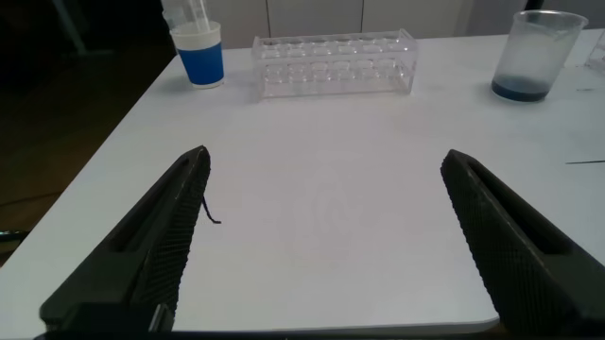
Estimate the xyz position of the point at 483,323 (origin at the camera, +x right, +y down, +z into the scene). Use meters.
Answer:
(0.130, 0.108, 0.212)

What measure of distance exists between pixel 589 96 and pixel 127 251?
59.9cm

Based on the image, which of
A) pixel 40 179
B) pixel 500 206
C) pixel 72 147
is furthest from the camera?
pixel 72 147

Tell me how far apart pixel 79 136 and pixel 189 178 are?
221.0cm

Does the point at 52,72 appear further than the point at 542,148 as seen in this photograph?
Yes

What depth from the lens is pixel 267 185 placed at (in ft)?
1.073

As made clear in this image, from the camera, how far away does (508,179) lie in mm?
317

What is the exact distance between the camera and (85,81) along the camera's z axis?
2.488 metres

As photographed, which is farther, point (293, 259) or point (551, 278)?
point (293, 259)

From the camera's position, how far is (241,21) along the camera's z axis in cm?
125.5

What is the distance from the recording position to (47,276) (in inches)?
10.04

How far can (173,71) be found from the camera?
1.905 ft

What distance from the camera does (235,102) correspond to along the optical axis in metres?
0.475

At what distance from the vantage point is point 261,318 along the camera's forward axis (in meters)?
0.220

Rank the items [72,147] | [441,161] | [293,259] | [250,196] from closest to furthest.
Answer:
[293,259] → [250,196] → [441,161] → [72,147]

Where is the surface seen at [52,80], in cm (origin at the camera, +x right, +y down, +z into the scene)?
(-205.3, -74.3, 253.9)

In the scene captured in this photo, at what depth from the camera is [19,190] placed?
151.8cm

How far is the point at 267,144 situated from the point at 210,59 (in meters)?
0.203

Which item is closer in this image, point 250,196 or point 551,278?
point 551,278

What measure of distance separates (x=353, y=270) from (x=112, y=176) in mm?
289

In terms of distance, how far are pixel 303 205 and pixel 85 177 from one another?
260 millimetres

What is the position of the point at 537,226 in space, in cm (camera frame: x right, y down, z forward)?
(6.2, 1.5, 7.8)

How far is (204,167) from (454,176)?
9.0 centimetres
